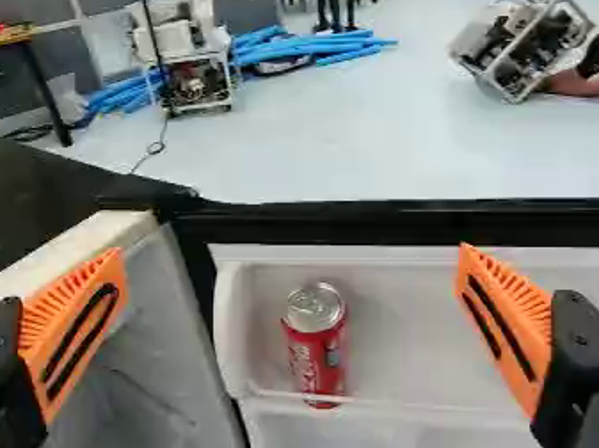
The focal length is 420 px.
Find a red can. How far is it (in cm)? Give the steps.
Location: (313, 349)
Edges: (309, 394), (315, 282)
Span in pixels = √((315 - 309)² + (394 - 282)²) = 112 px
Real span ≈ 9.8 cm
Distance = focal length · real span / span in pixels = 420 · 9.8 / 112 = 36.8 cm
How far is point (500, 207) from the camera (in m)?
0.314
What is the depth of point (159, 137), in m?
2.637
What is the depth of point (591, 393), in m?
0.112
